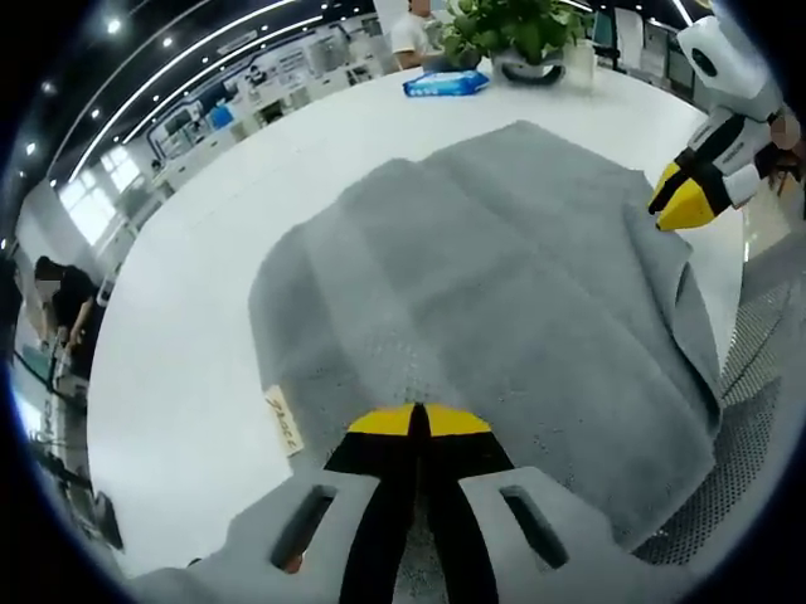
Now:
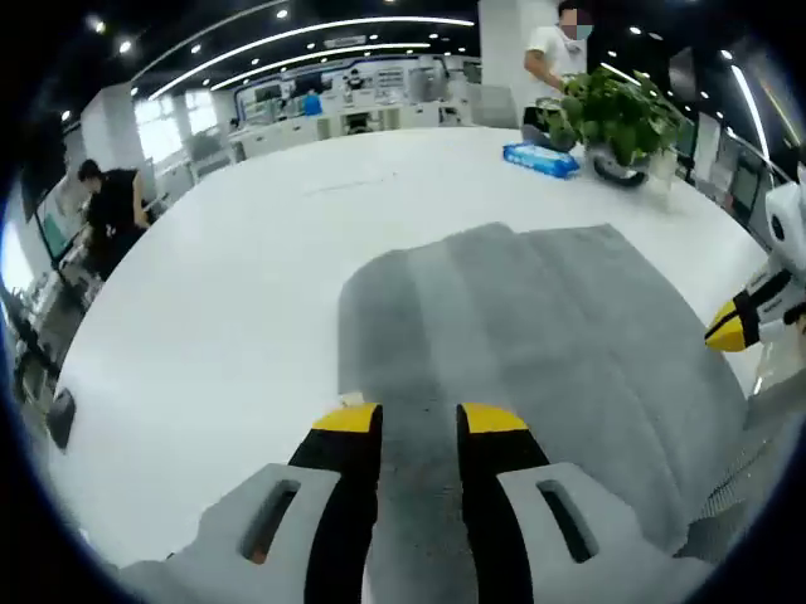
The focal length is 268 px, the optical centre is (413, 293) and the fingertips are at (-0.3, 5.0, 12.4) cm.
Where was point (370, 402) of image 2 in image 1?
[288, 392]
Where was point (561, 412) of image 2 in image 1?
[499, 338]
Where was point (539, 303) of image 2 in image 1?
[449, 224]
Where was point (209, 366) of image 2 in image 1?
[177, 413]
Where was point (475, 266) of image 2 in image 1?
[373, 211]
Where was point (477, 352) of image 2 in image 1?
[382, 300]
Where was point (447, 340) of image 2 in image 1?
[348, 300]
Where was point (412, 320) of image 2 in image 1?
[310, 292]
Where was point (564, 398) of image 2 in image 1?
[501, 320]
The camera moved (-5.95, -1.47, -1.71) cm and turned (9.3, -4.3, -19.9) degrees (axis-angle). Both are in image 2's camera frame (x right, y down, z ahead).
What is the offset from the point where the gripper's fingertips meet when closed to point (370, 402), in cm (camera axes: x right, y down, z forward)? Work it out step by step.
In image 1: (288, 392)
Lens distortion: too large to triangulate
Depth ≈ 15.7 cm
Right of the camera ≈ -2.7 cm
Down from the camera ≈ 6.8 cm
Offset = (right, down, depth) - fingertips = (-2.7, 6.8, 15.7) - (-0.3, 5.0, 12.4) = (-2.4, 1.8, 3.3) cm
Between the fingers? no
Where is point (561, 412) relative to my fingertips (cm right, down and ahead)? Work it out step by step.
In image 1: (499, 338)
Lens distortion: too large to triangulate
Depth ≈ 14.6 cm
Right of the camera ≈ 9.8 cm
Down from the camera ≈ 7.9 cm
Offset = (right, down, depth) - fingertips = (9.8, 7.9, 14.6) - (-0.3, 5.0, 12.4) = (10.1, 2.9, 2.2) cm
Between the fingers? no
